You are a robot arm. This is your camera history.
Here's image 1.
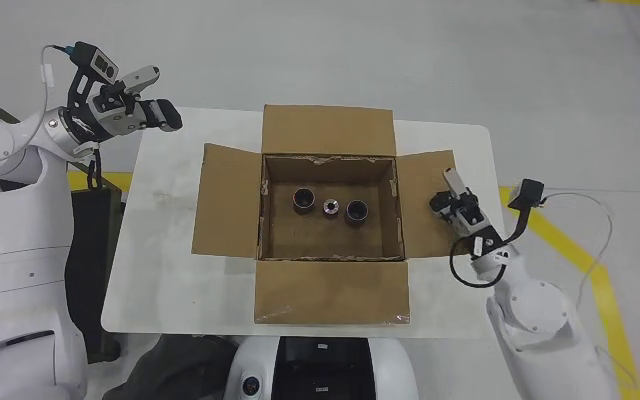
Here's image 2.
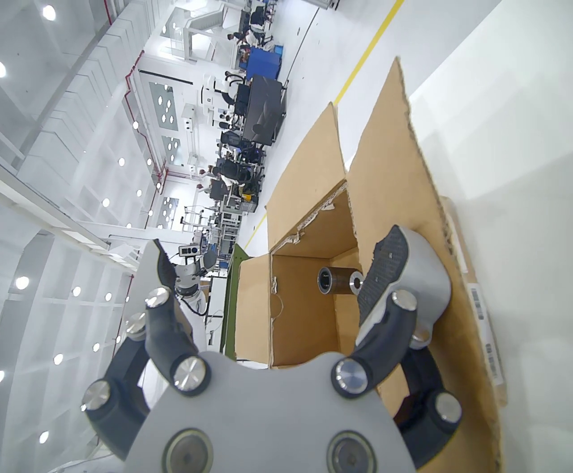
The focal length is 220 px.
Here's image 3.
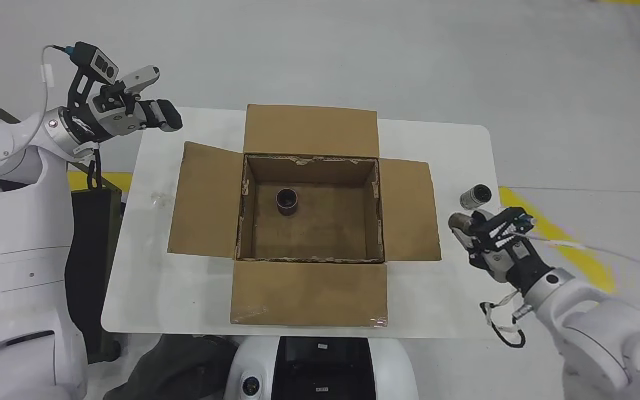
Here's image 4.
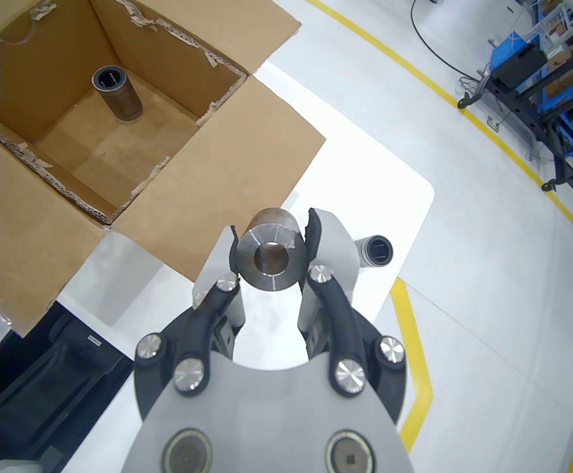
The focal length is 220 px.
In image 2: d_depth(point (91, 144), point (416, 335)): 4.4 m
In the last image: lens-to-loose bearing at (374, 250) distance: 0.4 m
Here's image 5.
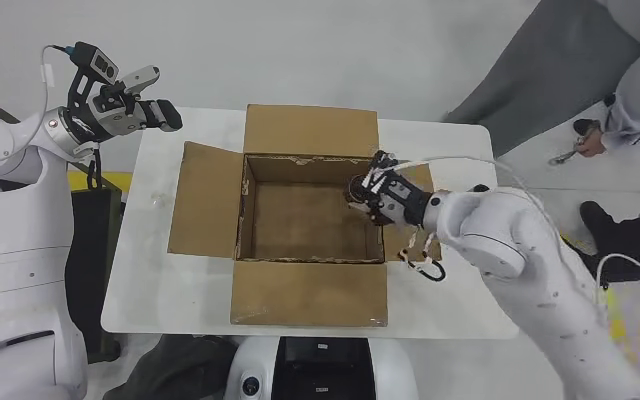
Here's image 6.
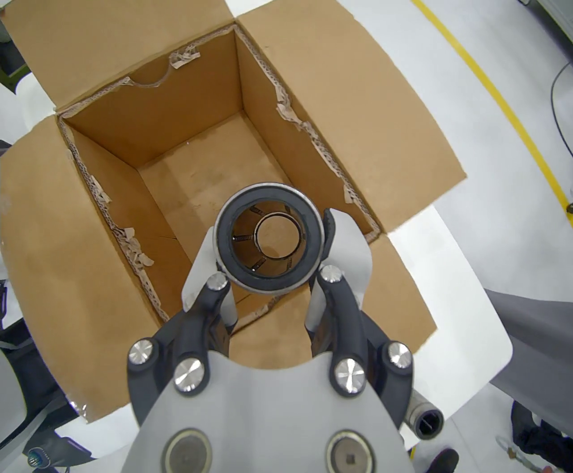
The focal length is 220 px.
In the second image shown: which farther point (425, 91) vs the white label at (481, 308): point (425, 91)
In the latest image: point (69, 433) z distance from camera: 0.5 m
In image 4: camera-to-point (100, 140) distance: 0.4 m
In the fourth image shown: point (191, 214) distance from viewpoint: 0.2 m
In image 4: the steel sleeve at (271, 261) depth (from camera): 0.1 m
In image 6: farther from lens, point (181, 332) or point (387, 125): point (387, 125)
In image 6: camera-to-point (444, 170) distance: 0.2 m
